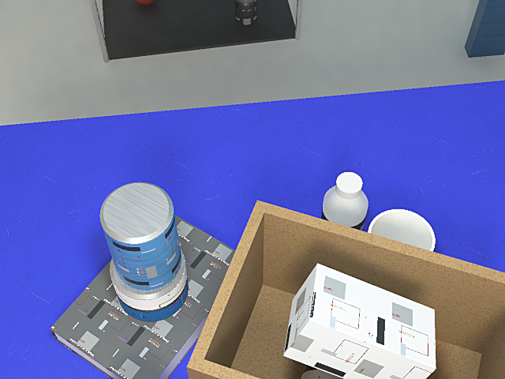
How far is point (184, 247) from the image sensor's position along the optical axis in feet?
3.019

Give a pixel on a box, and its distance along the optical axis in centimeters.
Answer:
(359, 329), 66.8 centimeters

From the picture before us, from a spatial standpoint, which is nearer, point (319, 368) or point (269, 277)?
point (319, 368)

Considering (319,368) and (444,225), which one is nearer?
(319,368)

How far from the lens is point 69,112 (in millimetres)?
2141

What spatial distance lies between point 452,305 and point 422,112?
14.68 inches

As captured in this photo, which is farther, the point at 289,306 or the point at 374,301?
the point at 289,306

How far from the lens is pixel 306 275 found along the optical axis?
2.845ft

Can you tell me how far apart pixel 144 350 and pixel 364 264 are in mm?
270

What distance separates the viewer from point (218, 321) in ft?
2.345

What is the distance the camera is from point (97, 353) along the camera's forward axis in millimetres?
841

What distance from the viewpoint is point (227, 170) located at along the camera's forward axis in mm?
1029

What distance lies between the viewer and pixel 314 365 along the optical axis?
0.697 m

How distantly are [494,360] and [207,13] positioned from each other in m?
1.797

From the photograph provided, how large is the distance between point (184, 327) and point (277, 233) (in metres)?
0.163

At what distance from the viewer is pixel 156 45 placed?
2.281 meters

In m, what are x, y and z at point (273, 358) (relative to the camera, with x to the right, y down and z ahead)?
(0.025, 0.200, 0.869)

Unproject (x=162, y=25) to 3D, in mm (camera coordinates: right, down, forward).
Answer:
(-287, -520, 2331)
